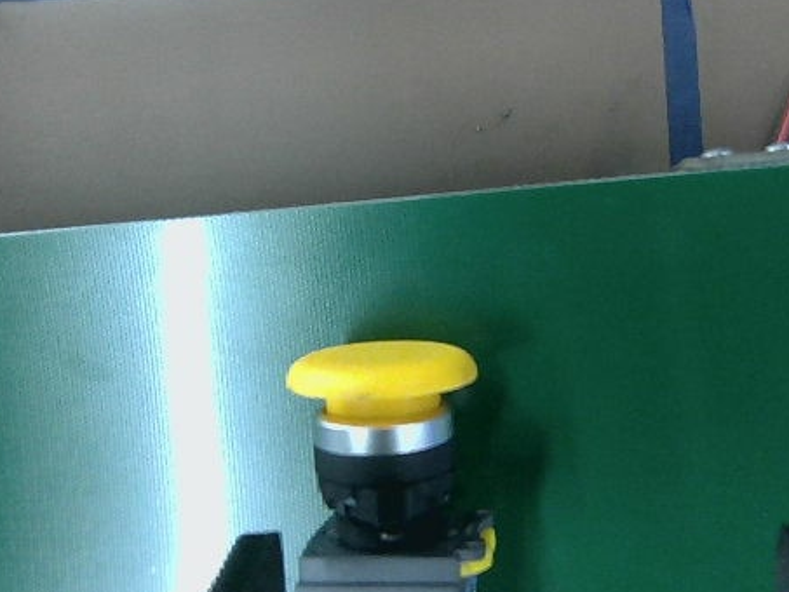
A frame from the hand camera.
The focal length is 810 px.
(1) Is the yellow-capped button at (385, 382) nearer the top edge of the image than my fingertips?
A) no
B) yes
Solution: B)
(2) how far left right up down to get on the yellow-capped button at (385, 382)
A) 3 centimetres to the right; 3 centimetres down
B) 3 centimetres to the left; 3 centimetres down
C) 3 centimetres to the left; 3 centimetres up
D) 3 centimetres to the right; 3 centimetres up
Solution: C)
